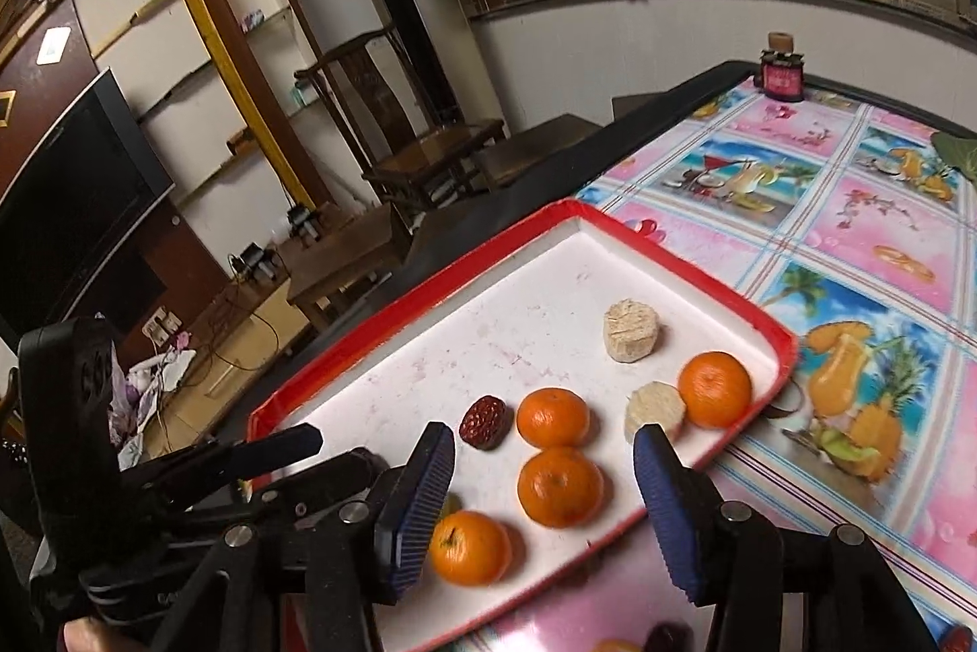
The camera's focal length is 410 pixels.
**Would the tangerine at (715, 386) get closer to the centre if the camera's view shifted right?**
Yes.

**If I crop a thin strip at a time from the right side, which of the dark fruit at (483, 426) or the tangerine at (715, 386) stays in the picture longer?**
The dark fruit.

